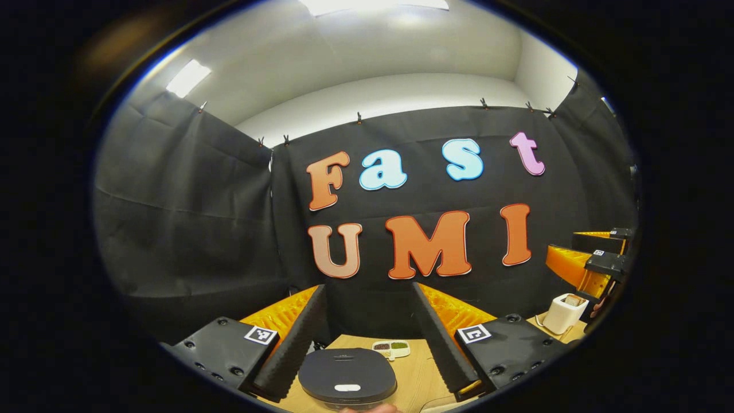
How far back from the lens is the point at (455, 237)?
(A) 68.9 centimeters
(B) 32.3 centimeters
(A) 68.9 centimeters
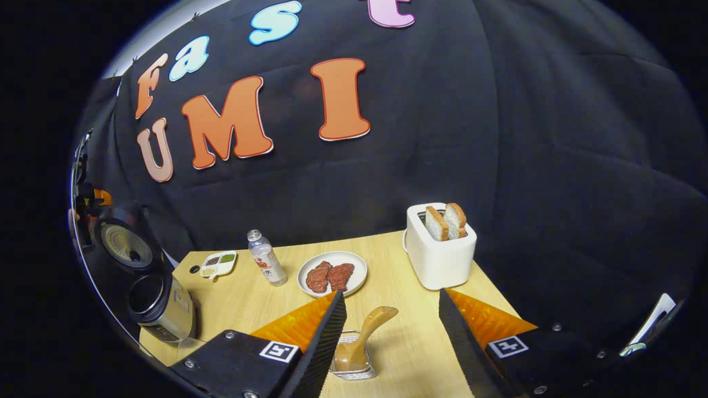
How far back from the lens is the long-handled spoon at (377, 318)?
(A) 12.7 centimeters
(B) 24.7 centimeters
(B) 24.7 centimeters
